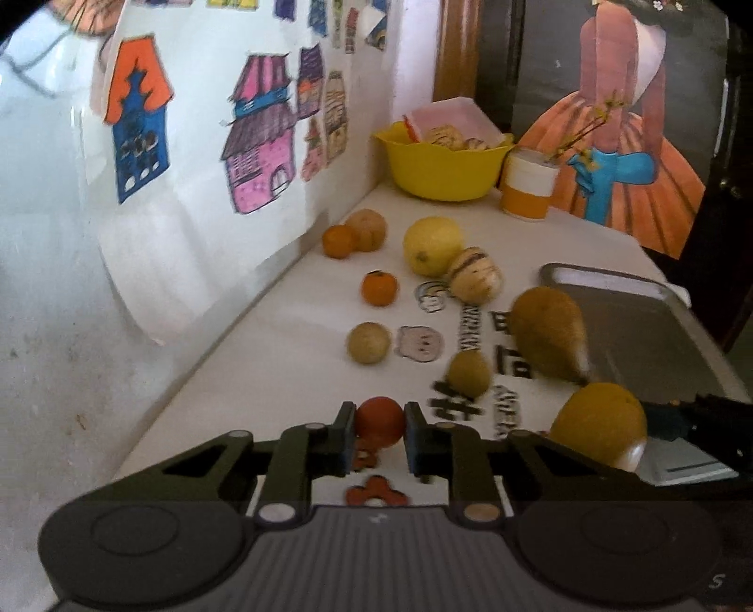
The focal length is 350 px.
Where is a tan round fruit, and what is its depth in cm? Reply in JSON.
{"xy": [474, 277], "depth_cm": 26.6}
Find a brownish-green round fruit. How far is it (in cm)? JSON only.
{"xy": [370, 341], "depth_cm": 21.6}
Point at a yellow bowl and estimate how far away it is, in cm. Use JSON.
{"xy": [429, 171], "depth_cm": 44.4}
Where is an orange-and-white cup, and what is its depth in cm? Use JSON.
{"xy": [529, 177], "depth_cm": 44.5}
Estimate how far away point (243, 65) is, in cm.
15.5
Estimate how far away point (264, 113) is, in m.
0.19
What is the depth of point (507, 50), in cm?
58.0
